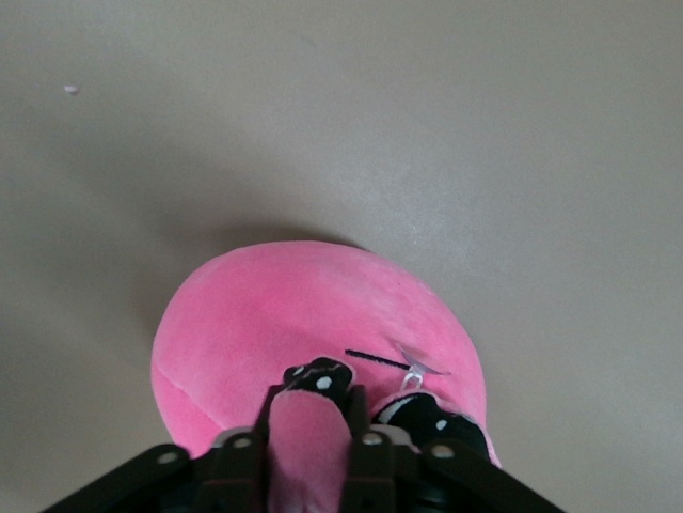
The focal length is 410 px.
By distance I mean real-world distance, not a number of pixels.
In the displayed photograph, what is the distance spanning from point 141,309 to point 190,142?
11.9 centimetres

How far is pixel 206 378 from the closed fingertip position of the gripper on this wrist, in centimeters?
5.2

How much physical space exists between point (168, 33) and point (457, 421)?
0.899 ft

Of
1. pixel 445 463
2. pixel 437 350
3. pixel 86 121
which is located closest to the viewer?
pixel 445 463

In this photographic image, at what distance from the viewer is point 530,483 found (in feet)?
1.086

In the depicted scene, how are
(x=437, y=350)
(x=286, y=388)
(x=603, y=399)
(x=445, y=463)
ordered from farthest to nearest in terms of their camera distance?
(x=603, y=399), (x=437, y=350), (x=286, y=388), (x=445, y=463)

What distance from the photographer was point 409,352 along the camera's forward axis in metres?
0.169

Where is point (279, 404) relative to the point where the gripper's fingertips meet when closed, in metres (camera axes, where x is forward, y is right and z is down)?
(-0.035, -0.009, -0.014)

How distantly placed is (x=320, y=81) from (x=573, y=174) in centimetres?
18.8

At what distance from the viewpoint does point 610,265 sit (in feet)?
0.996

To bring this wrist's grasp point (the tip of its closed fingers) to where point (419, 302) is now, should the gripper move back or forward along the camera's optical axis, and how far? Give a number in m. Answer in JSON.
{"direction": "forward", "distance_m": 0.079}

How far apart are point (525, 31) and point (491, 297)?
18.2 cm

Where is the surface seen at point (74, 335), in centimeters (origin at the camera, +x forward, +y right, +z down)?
(28.6, -18.8, 5.4)

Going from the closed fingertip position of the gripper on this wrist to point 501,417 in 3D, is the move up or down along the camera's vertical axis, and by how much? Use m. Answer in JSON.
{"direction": "down", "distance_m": 0.064}

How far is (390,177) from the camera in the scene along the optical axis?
0.282 metres

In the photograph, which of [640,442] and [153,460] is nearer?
[153,460]

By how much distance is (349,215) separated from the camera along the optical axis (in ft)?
0.934

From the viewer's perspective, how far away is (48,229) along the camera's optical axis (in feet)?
0.895

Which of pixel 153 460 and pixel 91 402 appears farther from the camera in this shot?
pixel 91 402

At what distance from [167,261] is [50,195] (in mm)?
85

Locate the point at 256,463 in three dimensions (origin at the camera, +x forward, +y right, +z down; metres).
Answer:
(0.108, -0.023, 0.054)

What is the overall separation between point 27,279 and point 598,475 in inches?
17.95

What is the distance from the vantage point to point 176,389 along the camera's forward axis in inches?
7.65

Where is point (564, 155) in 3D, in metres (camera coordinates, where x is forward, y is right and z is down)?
(0.287, 0.154, -0.072)

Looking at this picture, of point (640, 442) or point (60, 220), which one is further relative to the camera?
point (640, 442)

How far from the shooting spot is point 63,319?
0.283 meters

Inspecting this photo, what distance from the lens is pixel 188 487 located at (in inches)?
4.19
